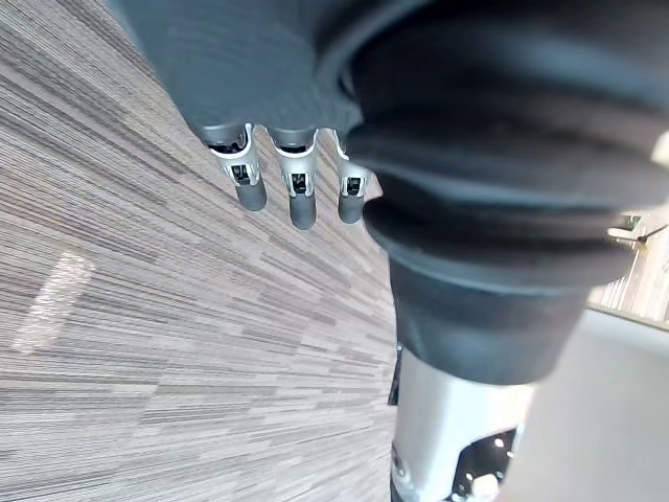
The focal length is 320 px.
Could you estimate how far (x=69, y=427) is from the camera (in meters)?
0.543

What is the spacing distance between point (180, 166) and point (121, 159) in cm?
9.1

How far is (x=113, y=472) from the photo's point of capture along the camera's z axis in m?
0.631

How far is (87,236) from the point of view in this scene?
487 mm

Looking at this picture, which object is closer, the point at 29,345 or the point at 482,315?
the point at 482,315

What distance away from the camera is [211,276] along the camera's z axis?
0.682 m

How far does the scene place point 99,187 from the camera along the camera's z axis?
0.480 m

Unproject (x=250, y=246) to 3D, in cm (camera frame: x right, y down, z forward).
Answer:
(-21.7, -3.7, 74.0)

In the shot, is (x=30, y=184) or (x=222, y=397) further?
(x=222, y=397)

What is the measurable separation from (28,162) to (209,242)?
0.964 ft

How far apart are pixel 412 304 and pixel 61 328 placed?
63.3 cm

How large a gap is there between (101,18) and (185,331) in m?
0.537

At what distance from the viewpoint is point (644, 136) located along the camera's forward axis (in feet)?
0.143

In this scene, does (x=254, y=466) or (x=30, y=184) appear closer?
(x=30, y=184)

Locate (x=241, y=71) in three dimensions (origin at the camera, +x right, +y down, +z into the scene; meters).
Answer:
(-0.020, -0.037, 0.062)

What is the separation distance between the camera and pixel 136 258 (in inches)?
21.78

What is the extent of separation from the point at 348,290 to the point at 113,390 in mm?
725

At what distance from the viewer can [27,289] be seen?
448 millimetres

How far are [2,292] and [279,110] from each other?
57.7 cm

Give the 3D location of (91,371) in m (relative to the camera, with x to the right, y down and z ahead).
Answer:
(-0.436, 0.189, 0.548)

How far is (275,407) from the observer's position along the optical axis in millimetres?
1000

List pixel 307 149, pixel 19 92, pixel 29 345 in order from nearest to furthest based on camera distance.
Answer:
pixel 307 149 → pixel 19 92 → pixel 29 345

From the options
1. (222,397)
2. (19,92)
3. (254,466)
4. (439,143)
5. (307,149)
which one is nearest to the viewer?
(439,143)
